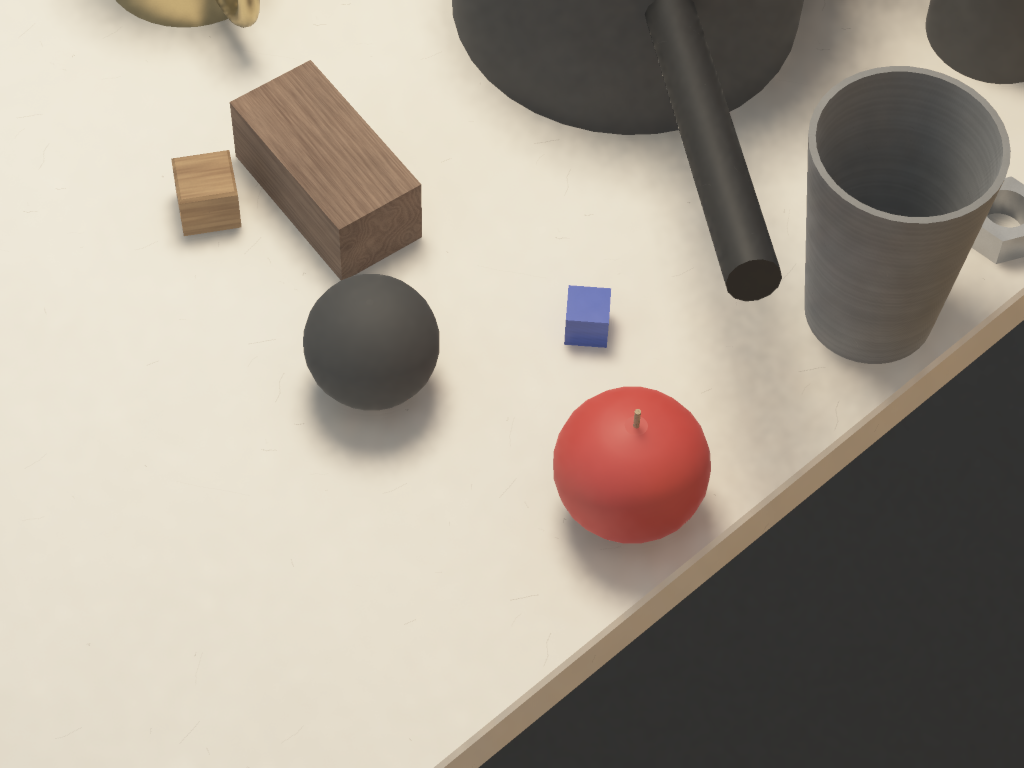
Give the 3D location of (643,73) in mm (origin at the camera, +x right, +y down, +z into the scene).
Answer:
(58, -137, 1103)

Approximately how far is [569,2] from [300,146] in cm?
13.2

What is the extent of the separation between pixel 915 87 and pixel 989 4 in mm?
124

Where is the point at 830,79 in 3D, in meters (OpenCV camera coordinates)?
(0.148, -0.141, 1.161)

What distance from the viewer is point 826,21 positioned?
1.181 metres

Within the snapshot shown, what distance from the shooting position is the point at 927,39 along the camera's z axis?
117.6 cm

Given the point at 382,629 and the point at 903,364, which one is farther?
the point at 903,364

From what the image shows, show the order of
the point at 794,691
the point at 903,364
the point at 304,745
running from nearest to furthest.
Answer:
1. the point at 304,745
2. the point at 903,364
3. the point at 794,691

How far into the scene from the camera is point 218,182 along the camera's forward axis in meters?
1.088

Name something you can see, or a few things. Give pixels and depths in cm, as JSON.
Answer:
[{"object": "nut", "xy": [999, 236], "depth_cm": 109.1}, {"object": "ball", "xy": [371, 342], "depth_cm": 101.1}]

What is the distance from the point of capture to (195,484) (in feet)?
3.387

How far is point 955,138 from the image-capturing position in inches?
40.45

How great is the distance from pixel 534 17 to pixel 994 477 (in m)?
0.990

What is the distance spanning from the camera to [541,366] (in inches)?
42.07

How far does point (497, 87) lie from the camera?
3.784 ft

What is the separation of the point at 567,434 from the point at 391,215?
0.144 metres

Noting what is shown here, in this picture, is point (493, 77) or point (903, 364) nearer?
point (903, 364)

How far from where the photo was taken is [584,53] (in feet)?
3.598
